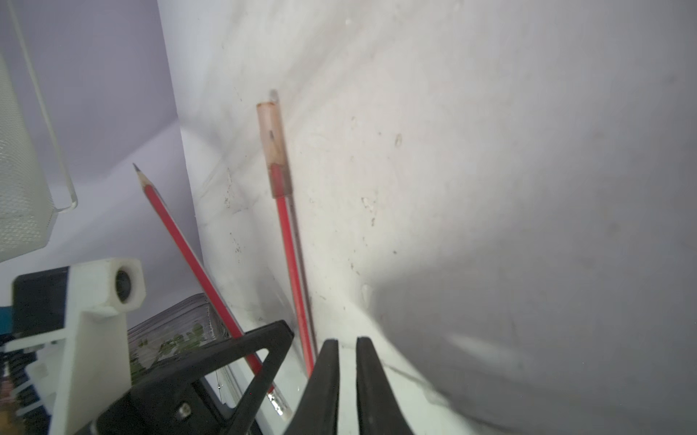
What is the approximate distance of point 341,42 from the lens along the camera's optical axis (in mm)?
84

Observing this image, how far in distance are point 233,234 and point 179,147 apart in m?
0.22

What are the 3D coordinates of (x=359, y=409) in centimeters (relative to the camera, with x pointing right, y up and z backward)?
(0.5, -6.0, -8.0)

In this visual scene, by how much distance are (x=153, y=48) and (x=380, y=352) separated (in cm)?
42.8

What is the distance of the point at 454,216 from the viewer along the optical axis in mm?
68

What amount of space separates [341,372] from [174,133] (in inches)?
15.33

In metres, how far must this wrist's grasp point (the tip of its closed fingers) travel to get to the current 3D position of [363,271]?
0.03

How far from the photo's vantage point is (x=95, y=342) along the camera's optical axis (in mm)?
134

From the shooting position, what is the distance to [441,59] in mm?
61

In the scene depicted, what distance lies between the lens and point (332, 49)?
3.46 inches

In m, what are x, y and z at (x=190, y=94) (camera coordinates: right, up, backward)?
(-0.161, 0.115, -0.256)

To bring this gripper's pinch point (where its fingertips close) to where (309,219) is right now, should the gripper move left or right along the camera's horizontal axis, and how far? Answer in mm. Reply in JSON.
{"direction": "left", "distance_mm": 18}

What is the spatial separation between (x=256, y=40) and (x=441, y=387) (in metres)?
0.17

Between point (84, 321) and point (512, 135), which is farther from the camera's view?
point (84, 321)

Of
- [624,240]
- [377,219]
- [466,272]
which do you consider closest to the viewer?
[624,240]

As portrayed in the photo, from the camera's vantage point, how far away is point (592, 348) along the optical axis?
0.05 m

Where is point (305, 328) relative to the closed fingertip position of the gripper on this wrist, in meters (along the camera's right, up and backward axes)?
(-0.025, -0.016, -0.056)

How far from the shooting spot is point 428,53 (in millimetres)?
63

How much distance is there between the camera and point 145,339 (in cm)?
30.6

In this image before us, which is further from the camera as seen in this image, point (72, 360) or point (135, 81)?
point (135, 81)

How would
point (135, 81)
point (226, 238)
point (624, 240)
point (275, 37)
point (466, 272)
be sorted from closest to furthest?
point (624, 240), point (466, 272), point (275, 37), point (226, 238), point (135, 81)

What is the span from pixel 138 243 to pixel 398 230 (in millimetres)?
435

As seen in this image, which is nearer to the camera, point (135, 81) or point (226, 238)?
point (226, 238)

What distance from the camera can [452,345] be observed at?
0.258 ft

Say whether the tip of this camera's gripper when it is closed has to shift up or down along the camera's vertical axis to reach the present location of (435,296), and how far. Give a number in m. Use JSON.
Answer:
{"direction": "up", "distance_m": 0.025}

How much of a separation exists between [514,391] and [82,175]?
46.2 cm

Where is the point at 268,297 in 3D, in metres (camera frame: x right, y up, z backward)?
(-0.062, -0.064, -0.199)
